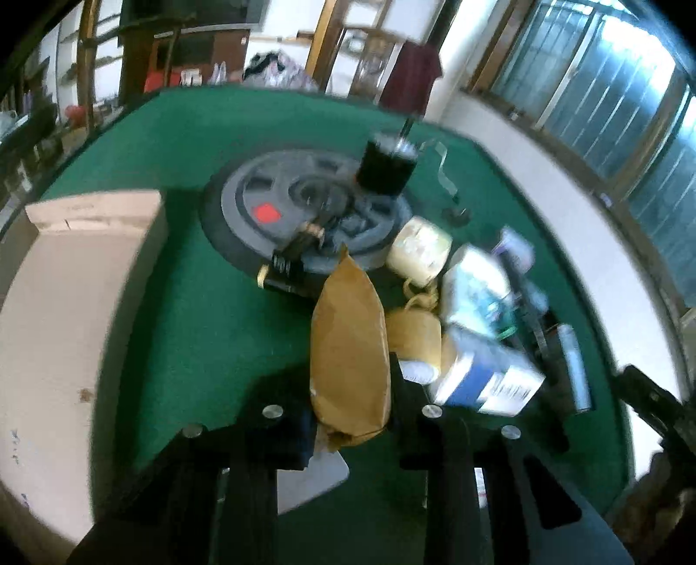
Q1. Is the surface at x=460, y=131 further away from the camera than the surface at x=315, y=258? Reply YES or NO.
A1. YES

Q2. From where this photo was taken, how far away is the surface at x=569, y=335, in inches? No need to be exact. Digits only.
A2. 7

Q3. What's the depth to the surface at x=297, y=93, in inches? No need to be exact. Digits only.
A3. 17

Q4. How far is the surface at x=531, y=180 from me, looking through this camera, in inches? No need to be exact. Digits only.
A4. 39

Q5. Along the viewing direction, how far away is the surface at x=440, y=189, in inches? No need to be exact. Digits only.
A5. 13

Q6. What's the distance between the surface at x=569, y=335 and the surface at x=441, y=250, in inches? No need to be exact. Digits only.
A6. 6

